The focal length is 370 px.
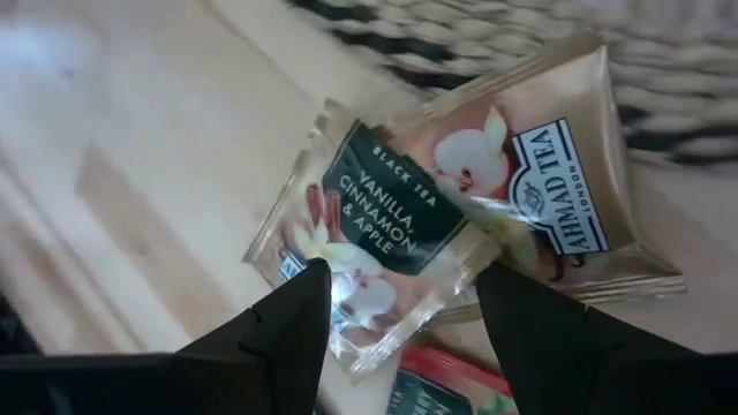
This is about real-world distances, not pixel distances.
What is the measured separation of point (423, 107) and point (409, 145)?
0.012m

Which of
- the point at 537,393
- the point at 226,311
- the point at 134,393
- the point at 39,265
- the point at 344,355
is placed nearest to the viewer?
the point at 134,393

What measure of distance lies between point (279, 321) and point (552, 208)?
0.068 meters

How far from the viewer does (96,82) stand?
0.568 ft

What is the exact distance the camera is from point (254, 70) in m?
0.132

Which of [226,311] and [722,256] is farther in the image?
[226,311]

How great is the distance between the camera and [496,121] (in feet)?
0.304

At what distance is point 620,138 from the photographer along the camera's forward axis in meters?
0.085

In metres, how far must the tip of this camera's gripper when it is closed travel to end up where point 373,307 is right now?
0.022

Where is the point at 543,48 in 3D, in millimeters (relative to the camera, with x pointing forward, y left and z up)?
(87, -40, 38)

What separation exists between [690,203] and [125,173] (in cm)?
21.2

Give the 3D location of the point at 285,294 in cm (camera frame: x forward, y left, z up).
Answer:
(8.2, 1.9, -1.9)

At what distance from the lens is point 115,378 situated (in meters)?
0.035

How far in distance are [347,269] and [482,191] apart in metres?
0.050

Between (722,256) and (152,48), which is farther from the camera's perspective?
(152,48)

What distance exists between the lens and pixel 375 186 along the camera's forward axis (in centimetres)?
11.1

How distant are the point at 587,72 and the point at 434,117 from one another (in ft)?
0.122

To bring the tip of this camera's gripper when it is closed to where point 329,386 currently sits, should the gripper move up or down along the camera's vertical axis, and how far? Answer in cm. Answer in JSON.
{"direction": "down", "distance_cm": 5.1}

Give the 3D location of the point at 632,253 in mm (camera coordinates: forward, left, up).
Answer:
(89, -63, -10)

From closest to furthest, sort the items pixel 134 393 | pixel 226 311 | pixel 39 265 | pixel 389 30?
pixel 134 393 → pixel 389 30 → pixel 226 311 → pixel 39 265

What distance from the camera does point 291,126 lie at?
13.0 centimetres

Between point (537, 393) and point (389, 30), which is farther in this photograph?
point (389, 30)

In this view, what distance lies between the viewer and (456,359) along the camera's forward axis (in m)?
0.118

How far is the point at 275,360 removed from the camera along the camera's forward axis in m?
0.061

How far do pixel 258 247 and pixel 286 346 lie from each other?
0.088 metres

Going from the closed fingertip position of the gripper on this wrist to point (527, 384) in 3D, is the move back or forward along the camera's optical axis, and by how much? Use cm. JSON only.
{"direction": "back", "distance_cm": 2.9}

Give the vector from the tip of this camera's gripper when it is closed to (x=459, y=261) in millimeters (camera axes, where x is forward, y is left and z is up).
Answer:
(-2, -15, 4)
